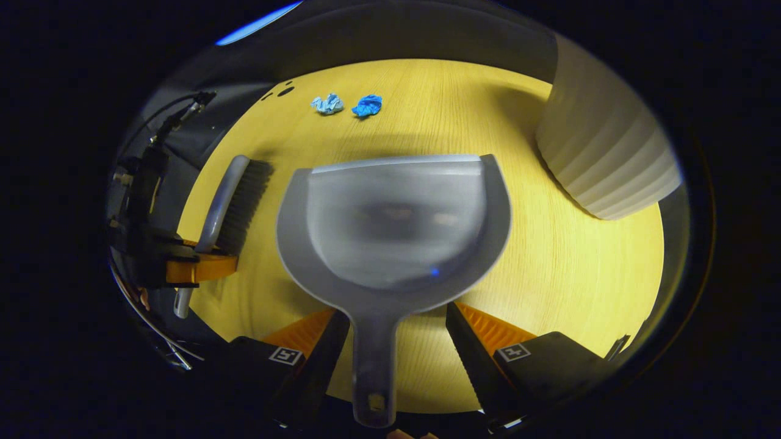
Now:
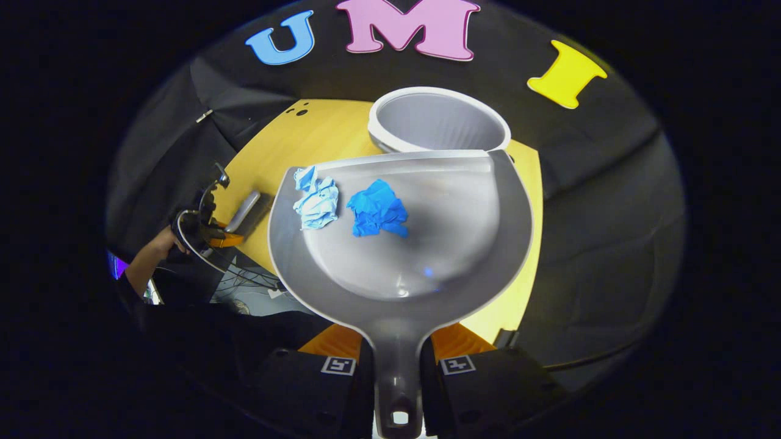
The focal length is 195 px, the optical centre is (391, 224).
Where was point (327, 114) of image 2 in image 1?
[324, 85]
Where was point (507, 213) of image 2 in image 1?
moved
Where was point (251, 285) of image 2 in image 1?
hidden
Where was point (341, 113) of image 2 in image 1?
[341, 80]
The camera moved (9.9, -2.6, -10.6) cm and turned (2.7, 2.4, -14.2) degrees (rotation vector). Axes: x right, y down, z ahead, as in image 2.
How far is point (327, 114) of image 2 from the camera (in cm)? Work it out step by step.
Match in image 1: (324, 85)
Lens distortion: too large to triangulate
Depth by eye ≈ 42.2 cm
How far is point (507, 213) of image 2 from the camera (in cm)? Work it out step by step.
Match in image 1: it moved, so can't triangulate
Depth by eye ≈ 14.0 cm
